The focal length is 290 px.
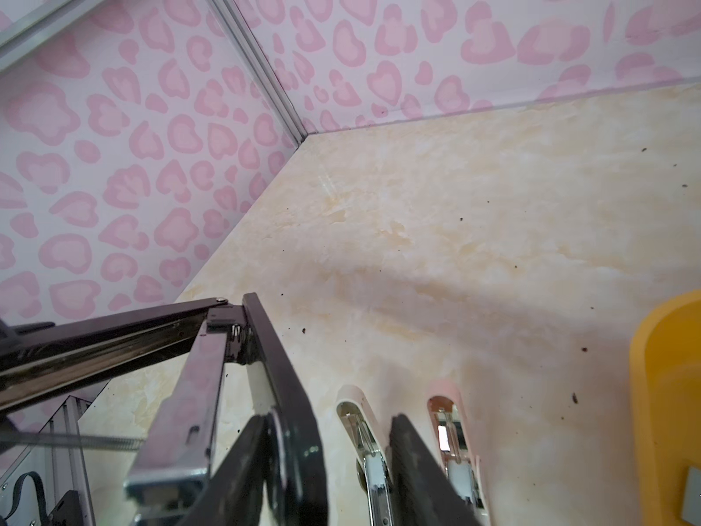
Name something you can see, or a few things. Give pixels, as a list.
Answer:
- orange tray (684, 364)

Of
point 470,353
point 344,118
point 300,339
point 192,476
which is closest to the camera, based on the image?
point 192,476

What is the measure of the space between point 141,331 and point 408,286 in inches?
10.27

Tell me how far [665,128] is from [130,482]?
46.9 cm

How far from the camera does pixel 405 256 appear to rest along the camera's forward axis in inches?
14.24

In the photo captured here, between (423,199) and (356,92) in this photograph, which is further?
(356,92)

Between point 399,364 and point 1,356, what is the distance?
264mm

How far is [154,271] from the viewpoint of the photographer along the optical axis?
59.5 centimetres

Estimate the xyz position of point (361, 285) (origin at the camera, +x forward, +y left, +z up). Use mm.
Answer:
(367, -12, -26)

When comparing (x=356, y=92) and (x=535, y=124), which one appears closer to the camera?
(x=535, y=124)

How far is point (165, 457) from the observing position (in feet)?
0.222

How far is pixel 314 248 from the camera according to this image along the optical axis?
452 mm

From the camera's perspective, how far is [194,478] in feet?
0.213

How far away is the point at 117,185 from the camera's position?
0.522 meters

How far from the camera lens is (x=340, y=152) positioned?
1.939 feet

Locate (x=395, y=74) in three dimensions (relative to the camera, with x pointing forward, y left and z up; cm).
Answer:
(52.8, -7.7, 31.1)

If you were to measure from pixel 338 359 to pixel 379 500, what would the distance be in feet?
0.415

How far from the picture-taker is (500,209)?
1.126 feet
